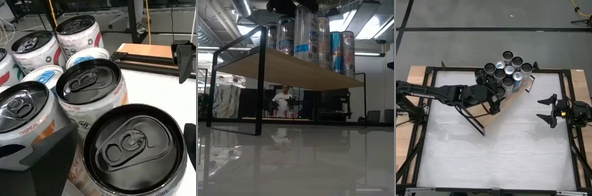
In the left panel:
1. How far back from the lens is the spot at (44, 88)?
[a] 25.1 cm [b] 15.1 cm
[b] 15.1 cm
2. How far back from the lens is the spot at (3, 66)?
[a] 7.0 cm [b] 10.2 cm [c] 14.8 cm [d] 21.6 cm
[d] 21.6 cm
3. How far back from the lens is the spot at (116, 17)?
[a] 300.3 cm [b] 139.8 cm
[a] 300.3 cm
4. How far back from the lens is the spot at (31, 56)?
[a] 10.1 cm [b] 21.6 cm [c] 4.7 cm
[b] 21.6 cm
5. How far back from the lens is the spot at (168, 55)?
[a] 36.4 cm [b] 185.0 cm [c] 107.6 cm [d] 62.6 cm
[d] 62.6 cm
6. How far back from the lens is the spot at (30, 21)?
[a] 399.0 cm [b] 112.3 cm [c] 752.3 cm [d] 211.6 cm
[a] 399.0 cm
